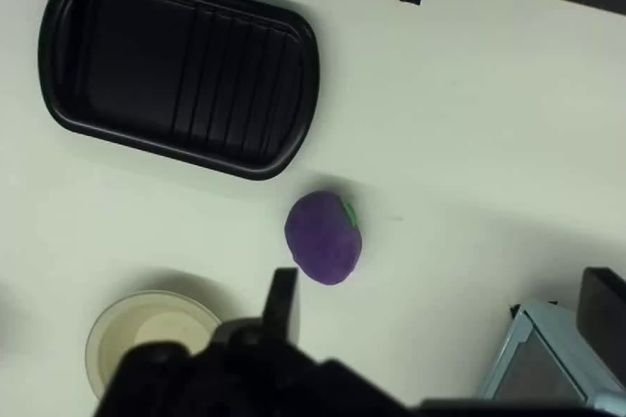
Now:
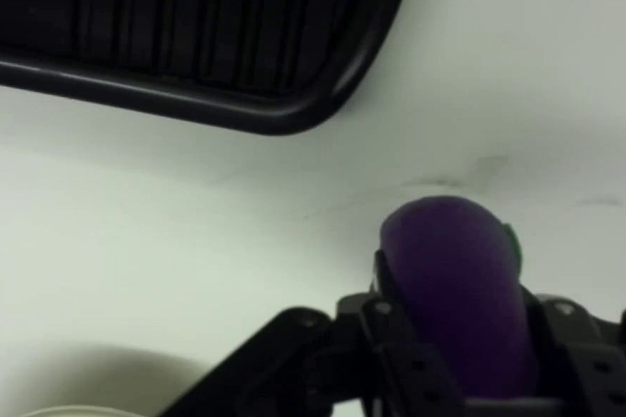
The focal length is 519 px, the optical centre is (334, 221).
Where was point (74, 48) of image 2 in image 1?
[169, 135]
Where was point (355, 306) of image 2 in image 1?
on the gripper
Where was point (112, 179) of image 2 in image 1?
[179, 192]
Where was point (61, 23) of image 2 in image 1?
[165, 124]
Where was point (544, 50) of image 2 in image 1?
[368, 152]
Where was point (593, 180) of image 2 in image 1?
[390, 208]
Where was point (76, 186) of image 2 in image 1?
[162, 194]
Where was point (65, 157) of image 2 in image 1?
[159, 180]
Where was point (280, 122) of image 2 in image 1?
[255, 175]
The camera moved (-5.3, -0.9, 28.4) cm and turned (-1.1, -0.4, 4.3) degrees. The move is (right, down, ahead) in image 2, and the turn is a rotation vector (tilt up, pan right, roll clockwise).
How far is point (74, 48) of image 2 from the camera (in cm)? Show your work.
Same point in image 1: (169, 135)
Lens distortion: small
With the camera's turn undone = (169, 135) rotated by (1.1, 0.4, -4.3) degrees = (166, 137)
Parallax in x = 166 - 74 = 92 px
Pixels from centre = 166 - 334 = -168 px
Depth = (focal length · move right - pixels from centre · move ahead) / parallax = (519 · (-5.3) - (-168) · 28.4) / 92 = (-2750.7 - (-4771.2)) / 92 = 2020.5 / 92 = 22.0 cm
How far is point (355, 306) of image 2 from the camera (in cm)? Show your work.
Same point in image 1: it moves with the camera, so can't triangulate
Depth ≈ 13.0 cm
